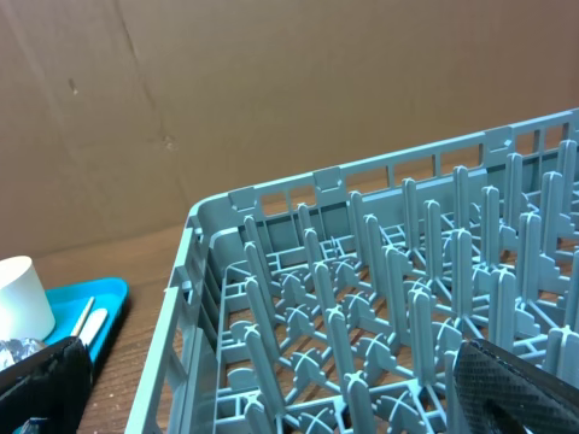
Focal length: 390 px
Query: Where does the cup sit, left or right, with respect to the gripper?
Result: Left.
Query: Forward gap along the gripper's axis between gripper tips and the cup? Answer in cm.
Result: 25.0 cm.
